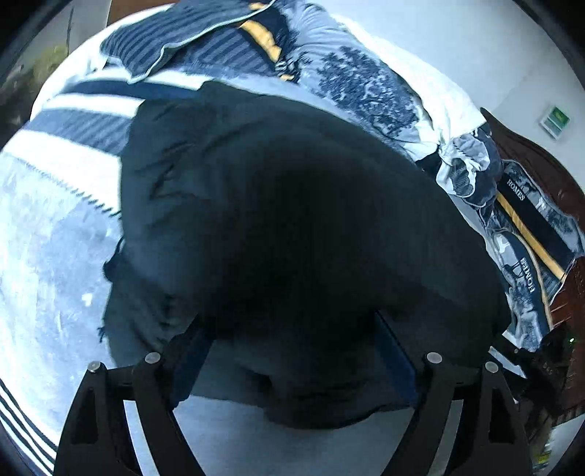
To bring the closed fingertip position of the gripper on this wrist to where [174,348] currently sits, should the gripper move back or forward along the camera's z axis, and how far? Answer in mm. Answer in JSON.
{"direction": "back", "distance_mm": 50}

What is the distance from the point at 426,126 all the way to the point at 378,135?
0.17 metres

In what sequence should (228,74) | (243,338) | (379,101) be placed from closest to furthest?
(243,338) → (228,74) → (379,101)

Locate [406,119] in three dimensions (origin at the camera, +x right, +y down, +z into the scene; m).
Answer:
(0.334, -0.386, 0.505)

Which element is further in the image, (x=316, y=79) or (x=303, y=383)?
(x=316, y=79)

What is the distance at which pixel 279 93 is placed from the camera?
0.45m

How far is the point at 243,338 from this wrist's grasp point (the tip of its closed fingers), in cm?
3.3

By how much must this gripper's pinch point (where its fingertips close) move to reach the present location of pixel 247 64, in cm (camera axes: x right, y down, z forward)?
(-12.4, -55.7, 32.4)

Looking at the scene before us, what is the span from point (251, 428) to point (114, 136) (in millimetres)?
369

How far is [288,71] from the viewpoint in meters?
0.52

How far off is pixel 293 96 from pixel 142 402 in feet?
1.99

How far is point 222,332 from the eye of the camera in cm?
11.2

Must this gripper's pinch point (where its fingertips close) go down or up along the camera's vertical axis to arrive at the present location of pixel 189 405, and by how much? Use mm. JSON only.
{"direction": "down", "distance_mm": 70}

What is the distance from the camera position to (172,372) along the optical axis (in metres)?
0.07

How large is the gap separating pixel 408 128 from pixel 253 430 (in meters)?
0.72

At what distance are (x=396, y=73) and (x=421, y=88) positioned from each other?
0.09m

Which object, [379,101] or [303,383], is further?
[379,101]

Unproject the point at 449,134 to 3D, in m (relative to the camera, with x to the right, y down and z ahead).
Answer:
(0.520, -0.388, 0.528)

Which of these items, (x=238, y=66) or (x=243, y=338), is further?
(x=238, y=66)

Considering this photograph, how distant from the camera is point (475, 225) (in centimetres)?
56.3

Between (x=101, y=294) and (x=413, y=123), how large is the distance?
754 millimetres

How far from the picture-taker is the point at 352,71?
45.6 centimetres

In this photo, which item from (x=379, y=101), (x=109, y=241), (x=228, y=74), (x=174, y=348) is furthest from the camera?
(x=379, y=101)

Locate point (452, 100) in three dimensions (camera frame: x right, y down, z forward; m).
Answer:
(0.607, -0.572, 0.531)

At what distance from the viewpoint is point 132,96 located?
26.5 cm

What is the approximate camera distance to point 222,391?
0.12m

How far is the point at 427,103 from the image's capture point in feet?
1.51
